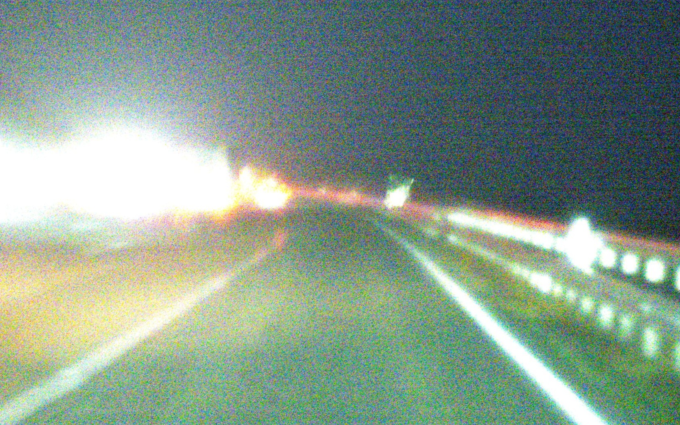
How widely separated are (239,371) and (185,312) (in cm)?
492

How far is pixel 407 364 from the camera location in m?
12.3

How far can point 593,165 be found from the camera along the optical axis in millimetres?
16173

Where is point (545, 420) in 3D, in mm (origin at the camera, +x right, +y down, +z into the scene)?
(1377, 1382, 9375)

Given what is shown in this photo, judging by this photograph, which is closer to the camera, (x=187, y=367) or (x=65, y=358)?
(x=187, y=367)

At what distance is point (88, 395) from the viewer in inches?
397

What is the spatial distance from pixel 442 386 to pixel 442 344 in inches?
106

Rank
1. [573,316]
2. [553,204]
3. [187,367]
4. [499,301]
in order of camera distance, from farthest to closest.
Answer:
[499,301] > [573,316] > [553,204] > [187,367]

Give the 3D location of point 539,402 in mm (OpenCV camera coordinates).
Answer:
(1459, 1382, 10218)

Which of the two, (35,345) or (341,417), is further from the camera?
(35,345)

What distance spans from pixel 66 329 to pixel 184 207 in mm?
64528

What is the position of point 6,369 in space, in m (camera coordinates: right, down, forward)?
(-2.66, 1.25, 11.11)

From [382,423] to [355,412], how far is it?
0.48 m

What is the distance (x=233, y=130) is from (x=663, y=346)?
215 ft

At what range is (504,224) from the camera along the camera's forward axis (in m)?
30.0

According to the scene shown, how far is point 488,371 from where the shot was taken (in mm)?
11892

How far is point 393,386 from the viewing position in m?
10.8

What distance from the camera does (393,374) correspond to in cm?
1157

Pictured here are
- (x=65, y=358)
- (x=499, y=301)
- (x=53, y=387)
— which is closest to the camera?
(x=53, y=387)

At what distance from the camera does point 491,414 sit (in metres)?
9.63

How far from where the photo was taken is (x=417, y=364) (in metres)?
12.2

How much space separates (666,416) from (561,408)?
0.75m

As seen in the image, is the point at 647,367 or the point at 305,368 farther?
the point at 647,367
